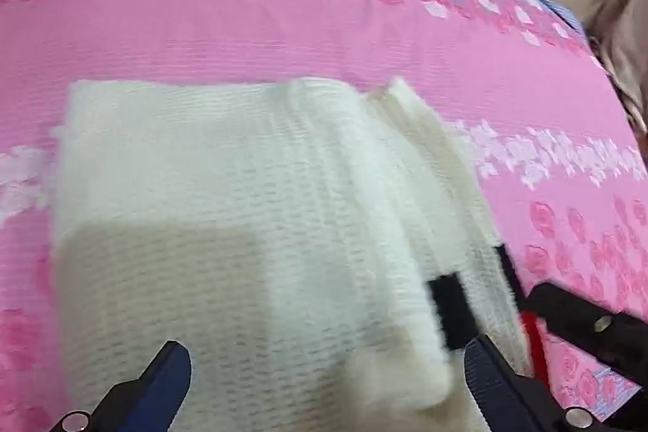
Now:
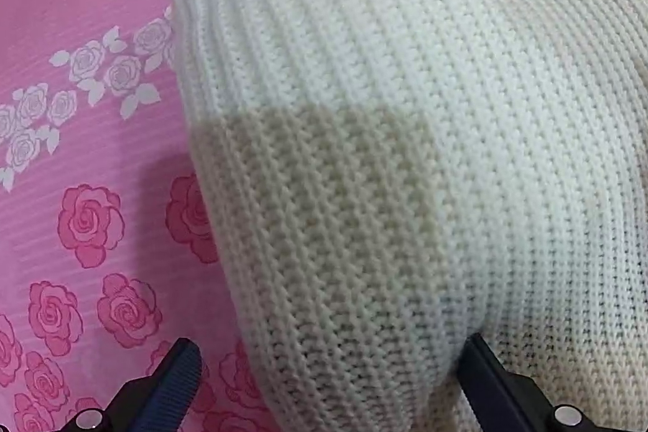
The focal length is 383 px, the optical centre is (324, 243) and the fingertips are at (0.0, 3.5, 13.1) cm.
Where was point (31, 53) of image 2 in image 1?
[35, 116]
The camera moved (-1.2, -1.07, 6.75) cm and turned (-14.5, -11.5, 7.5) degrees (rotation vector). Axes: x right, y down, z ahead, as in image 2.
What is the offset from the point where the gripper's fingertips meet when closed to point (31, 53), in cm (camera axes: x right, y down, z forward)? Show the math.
Match in image 1: (35, 116)
Lens distortion: large, but it mostly cancels out here
Without the rotation = (35, 116) rotated by (14.5, 11.5, -7.5) degrees = (100, 57)
Shift in x = 100 - 31 = 69 px
Pixels from centre = 100 - 324 = -224 px
Depth = (focal length * move right - pixels from centre * move ahead) / shift = (383 * (-1.2) - (-224) * 6.75) / 69 = (-459.6 - (-1512)) / 69 = 1052.4 / 69 = 15.3 cm
Right of the camera ≈ -17.2 cm
Down from the camera ≈ -11.2 cm
From the fingertips = (right, down, depth) - fingertips = (-17.2, -11.2, 15.3) - (0.0, 3.5, 13.1) = (-17.2, -14.7, 2.2) cm
Would closing now pinch that exact spot? no
